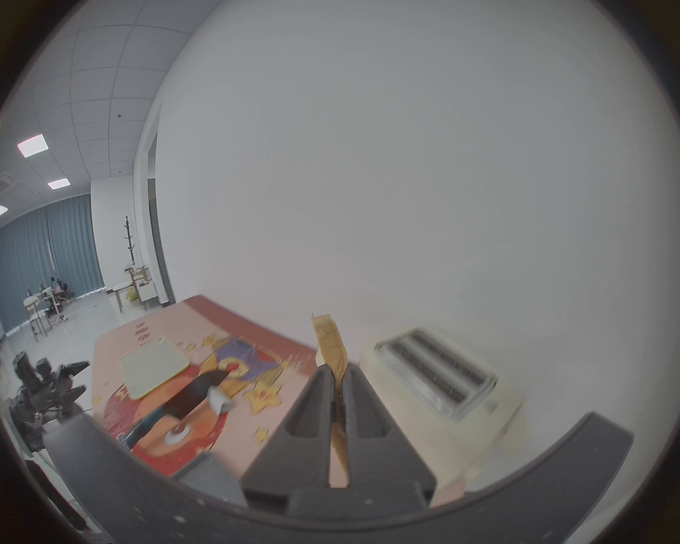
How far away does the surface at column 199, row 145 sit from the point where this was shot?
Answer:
0.513 m or so.
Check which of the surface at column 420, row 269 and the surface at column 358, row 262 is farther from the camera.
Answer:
The surface at column 358, row 262, by depth.
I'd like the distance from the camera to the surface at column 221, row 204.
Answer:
Maybe 0.547 m.
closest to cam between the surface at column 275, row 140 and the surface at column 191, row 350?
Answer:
It looks like the surface at column 275, row 140 is nearer.
